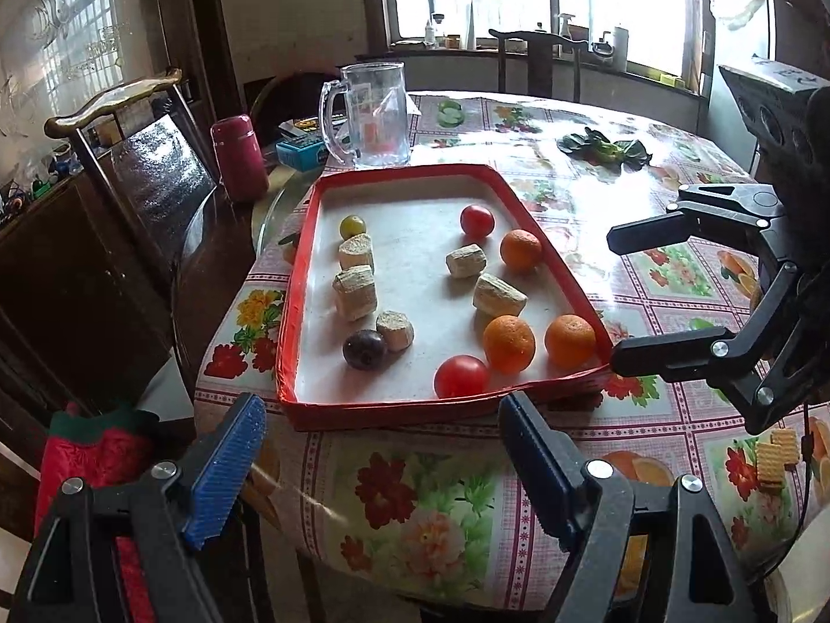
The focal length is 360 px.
With depth measured from the camera, does `depth(the small yellow-green fruit at pixel 353,223) > depth(the dark plum at pixel 364,350)` hold? Return JSON.

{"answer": "yes"}

If the photo is cropped starting at the lower edge, would the small yellow-green fruit at pixel 353,223 be removed before the dark plum at pixel 364,350? Return JSON.

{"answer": "no"}

